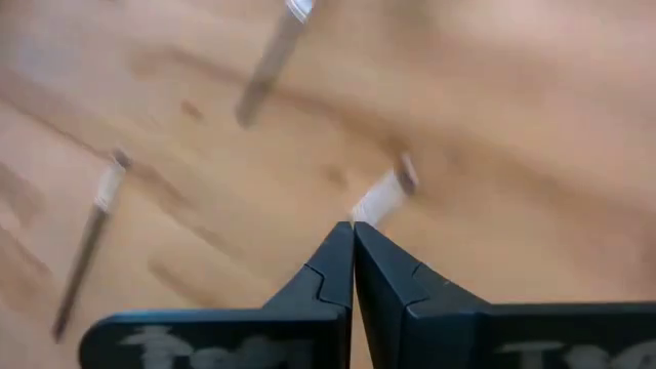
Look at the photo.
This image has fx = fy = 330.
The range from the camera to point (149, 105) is 30 centimeters.
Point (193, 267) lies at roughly 25 centimeters from the camera.
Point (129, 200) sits 28 centimeters from the camera.
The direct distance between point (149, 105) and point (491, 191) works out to 29 centimeters.
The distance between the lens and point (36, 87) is 34 centimeters.
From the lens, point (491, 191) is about 21 centimeters away.
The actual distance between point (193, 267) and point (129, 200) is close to 9 centimeters.
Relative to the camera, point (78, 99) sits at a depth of 32 centimeters.
